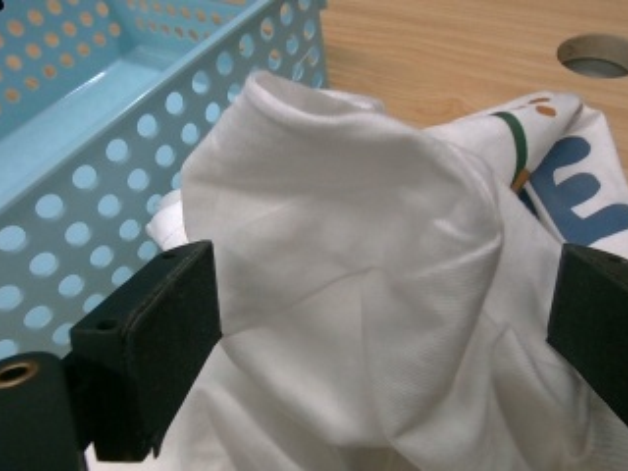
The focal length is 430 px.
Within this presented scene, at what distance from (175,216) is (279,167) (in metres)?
0.09

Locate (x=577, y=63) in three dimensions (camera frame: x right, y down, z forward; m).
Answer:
(0.176, -0.115, 0.269)

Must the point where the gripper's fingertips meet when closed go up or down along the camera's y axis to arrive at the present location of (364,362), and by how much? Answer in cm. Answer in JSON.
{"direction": "down", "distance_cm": 2.2}

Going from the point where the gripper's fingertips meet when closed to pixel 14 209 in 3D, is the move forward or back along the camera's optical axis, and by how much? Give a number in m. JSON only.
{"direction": "forward", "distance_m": 0.027}

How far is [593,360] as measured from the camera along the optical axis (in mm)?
72

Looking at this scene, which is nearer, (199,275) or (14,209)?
(199,275)

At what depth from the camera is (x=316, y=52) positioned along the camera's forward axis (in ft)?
0.78

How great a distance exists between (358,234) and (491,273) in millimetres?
36

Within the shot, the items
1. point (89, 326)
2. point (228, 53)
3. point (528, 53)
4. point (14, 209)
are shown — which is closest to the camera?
point (89, 326)

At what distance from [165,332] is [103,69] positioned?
33.6 cm

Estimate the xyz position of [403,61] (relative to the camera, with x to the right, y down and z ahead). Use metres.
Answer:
(0.061, -0.117, 0.284)

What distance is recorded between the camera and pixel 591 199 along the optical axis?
0.14 meters

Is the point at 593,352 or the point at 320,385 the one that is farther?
the point at 320,385

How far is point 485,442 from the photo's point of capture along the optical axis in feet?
0.27

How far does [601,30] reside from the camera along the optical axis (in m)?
0.27

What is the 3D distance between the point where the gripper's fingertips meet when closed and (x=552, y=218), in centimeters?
7.0

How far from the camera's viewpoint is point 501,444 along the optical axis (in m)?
0.09

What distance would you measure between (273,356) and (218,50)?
5.26 inches

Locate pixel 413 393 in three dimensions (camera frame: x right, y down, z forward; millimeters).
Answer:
(18, 28, 75)

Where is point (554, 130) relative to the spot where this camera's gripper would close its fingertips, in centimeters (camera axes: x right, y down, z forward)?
(5.4, -3.8, 1.1)

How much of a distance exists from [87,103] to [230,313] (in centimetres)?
29.3

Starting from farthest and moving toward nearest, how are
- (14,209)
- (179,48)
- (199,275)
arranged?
(179,48) → (14,209) → (199,275)

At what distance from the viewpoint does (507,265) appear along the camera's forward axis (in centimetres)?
9.7

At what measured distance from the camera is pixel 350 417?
0.09 m

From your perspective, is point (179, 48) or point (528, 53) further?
point (179, 48)

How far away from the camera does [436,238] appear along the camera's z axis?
0.07 meters

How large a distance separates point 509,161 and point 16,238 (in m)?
0.16
